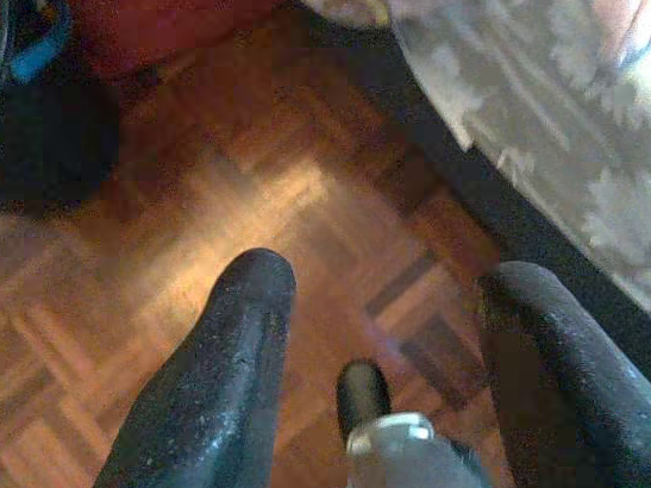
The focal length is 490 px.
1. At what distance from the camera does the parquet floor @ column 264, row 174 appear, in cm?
The distance between the lens and the parquet floor @ column 264, row 174 is 70.0 cm.
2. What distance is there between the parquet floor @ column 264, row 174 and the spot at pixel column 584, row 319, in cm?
Going straight from the parquet floor @ column 264, row 174 to the spot at pixel column 584, row 319 covers 64.9 cm.
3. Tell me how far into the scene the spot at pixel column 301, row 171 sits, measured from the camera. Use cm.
Looking through the camera, the spot at pixel column 301, row 171 is about 69.6 cm away.
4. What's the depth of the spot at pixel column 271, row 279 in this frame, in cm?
The range from the camera to the spot at pixel column 271, row 279 is 8.8 cm.
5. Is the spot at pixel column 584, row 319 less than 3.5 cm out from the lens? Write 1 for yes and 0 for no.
0
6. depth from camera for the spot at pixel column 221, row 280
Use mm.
Along the camera's viewing axis, the spot at pixel column 221, row 280 is 89 mm out.
